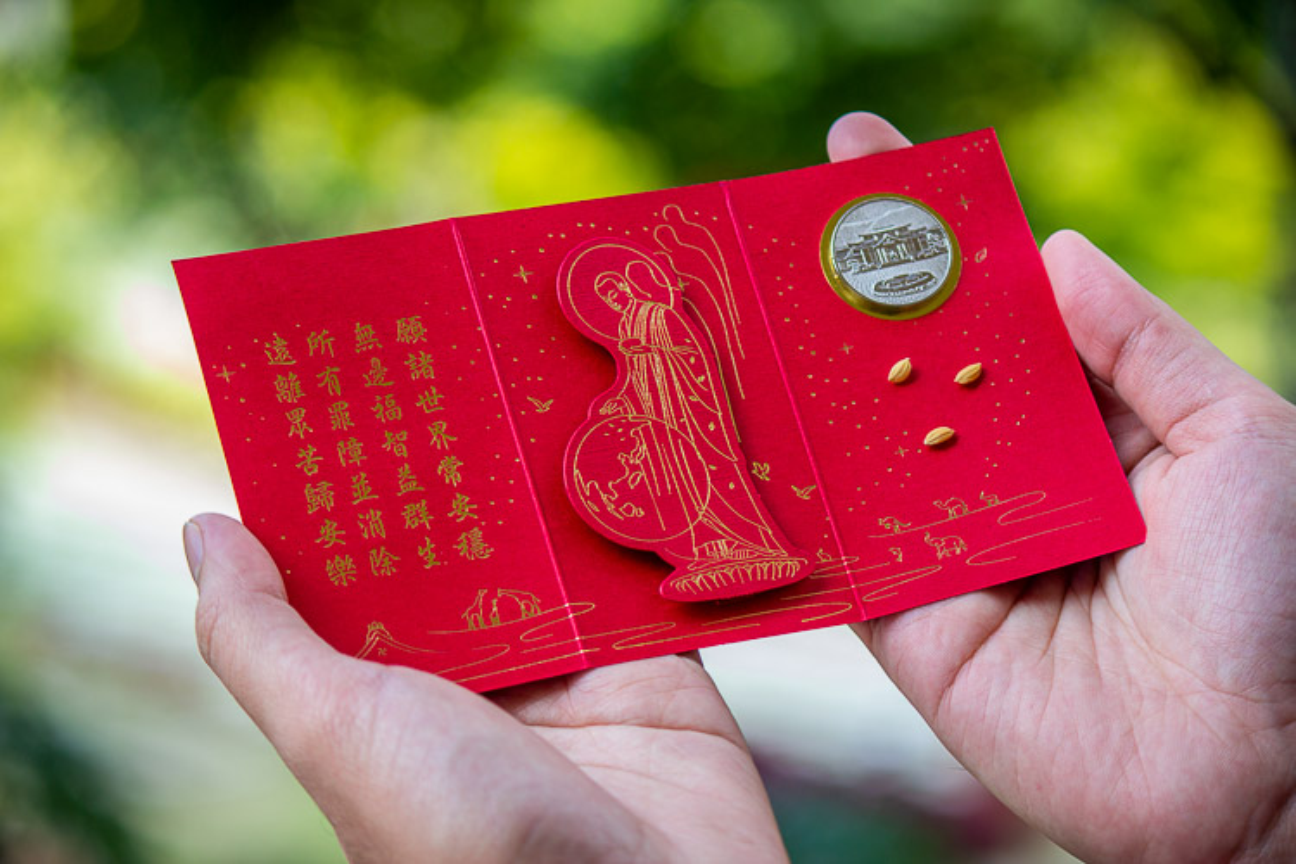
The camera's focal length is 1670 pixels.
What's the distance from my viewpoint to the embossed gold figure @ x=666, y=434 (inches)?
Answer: It's about 14 inches away.
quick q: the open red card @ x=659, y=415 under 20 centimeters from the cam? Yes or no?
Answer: No.
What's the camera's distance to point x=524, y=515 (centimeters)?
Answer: Around 34 centimeters.
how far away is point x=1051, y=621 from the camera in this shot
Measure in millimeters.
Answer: Roughly 364 millimeters.
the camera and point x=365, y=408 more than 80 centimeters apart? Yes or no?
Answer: No.
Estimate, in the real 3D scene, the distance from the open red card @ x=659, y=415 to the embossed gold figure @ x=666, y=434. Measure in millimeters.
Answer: Just about 4 millimeters.
